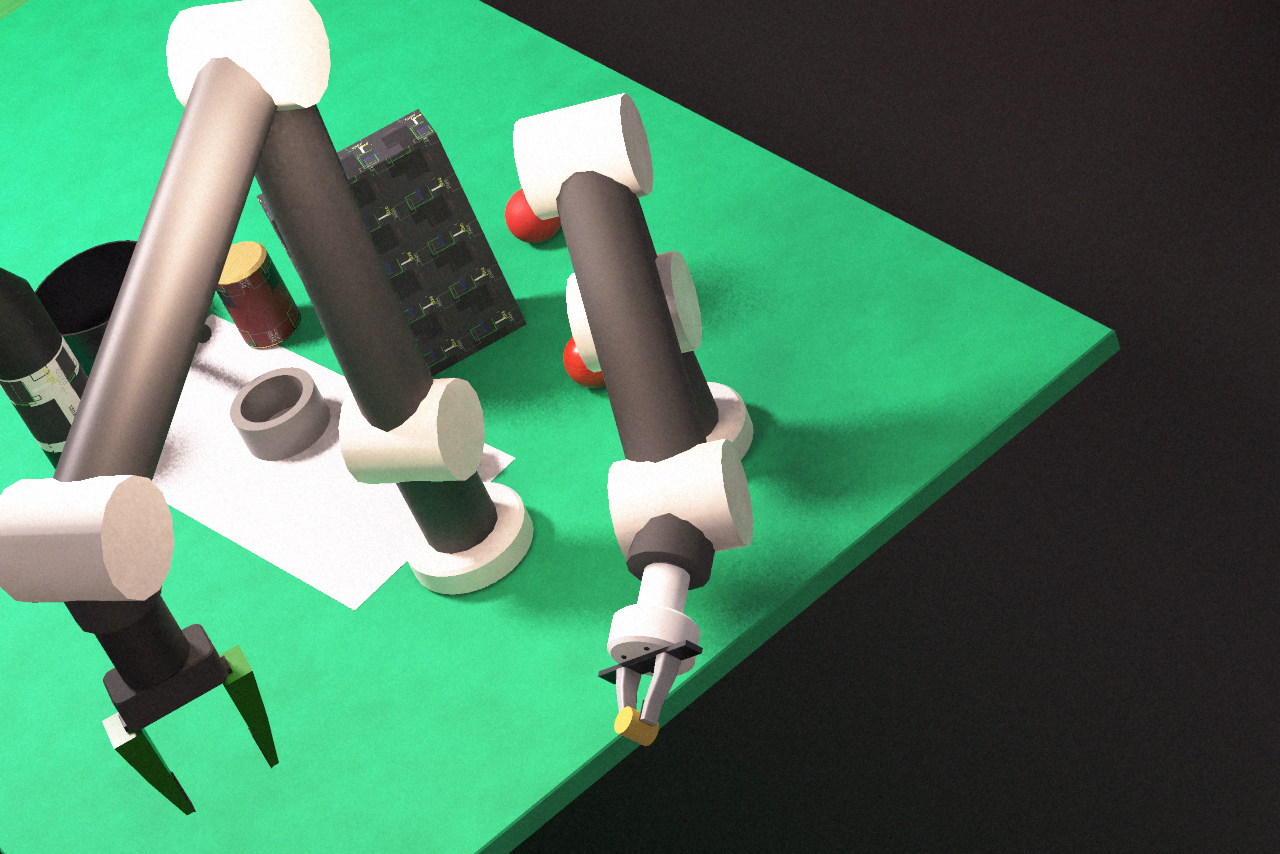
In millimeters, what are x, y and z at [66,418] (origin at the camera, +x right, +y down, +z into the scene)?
(-652, -10, 3063)

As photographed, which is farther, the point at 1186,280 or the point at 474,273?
the point at 1186,280

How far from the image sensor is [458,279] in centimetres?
297.7

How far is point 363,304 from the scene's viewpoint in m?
2.557

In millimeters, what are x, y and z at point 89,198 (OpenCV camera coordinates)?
(-727, -302, 3557)

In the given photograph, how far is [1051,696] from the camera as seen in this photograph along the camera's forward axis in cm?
333.2

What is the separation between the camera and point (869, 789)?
3.319 metres

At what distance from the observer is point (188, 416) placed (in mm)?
3130

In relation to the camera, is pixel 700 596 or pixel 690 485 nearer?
pixel 690 485

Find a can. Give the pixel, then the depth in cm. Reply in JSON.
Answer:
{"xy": [257, 296], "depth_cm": 312.5}

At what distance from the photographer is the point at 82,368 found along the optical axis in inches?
125.92

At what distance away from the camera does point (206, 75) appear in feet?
7.837

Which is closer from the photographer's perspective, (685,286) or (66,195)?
(685,286)

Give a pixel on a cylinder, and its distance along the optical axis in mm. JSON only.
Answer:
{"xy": [635, 727], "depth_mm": 2365}

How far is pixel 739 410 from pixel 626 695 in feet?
1.489

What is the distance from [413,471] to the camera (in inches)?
104.44

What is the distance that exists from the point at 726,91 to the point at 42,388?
177.6 cm

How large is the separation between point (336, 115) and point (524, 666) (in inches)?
43.61

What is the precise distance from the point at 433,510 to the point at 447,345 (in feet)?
1.170
